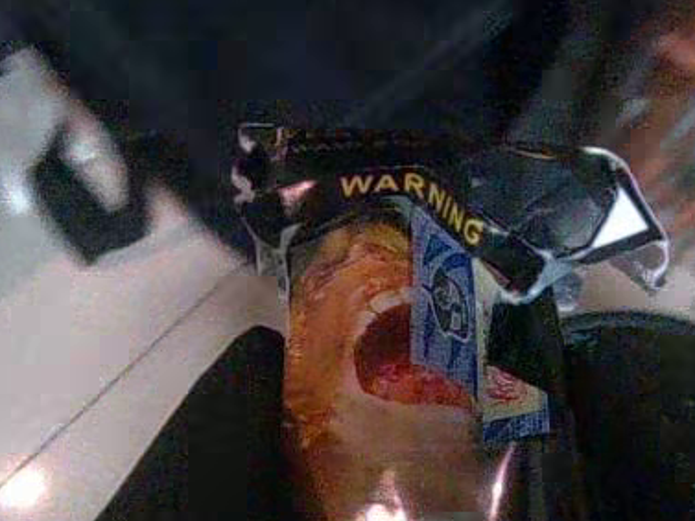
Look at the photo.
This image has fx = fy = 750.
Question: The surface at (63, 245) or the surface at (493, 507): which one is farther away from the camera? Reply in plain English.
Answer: That's the surface at (63, 245).

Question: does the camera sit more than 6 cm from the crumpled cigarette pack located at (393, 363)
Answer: Yes

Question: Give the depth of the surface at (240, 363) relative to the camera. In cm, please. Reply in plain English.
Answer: I'd estimate 9.3 cm.

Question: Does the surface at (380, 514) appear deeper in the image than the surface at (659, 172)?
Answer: No

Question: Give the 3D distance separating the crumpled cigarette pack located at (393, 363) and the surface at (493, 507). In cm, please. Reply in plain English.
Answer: 1.9 cm or so.

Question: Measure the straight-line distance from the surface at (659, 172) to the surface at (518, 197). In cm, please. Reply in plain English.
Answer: ~55.2 cm

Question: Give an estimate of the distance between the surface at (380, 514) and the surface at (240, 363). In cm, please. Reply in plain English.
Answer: Roughly 2.7 cm.

